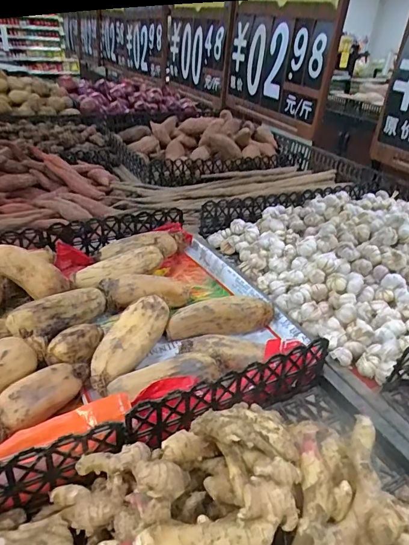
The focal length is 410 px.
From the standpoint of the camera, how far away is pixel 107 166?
184.7 cm

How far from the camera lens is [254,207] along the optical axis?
1346mm

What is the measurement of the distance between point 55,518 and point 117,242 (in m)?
0.697

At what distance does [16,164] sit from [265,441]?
136.1 centimetres

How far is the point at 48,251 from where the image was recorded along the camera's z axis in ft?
3.236

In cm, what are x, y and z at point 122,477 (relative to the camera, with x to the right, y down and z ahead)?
(-10.0, 25.0, 49.6)

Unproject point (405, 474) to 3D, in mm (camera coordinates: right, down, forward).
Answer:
(301, 304, 612)

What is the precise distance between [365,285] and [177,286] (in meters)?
0.441

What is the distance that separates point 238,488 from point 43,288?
57.4cm

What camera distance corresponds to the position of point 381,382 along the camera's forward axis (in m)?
0.726

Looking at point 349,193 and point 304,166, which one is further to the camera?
point 304,166

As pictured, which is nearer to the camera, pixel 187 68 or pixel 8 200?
pixel 187 68

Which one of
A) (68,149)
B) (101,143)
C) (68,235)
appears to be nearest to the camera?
(68,235)

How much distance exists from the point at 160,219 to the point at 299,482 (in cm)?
85.8

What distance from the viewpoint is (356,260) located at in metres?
1.009

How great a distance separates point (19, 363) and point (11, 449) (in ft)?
0.632

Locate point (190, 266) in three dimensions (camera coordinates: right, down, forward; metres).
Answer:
(-0.038, -0.017, 1.102)

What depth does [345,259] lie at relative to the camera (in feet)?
3.353

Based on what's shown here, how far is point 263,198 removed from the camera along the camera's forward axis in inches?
54.24

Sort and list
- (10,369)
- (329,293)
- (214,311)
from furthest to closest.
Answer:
1. (329,293)
2. (214,311)
3. (10,369)

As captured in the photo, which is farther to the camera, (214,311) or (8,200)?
(8,200)

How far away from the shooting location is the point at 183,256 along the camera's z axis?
1149 millimetres

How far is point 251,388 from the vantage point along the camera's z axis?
2.149 ft
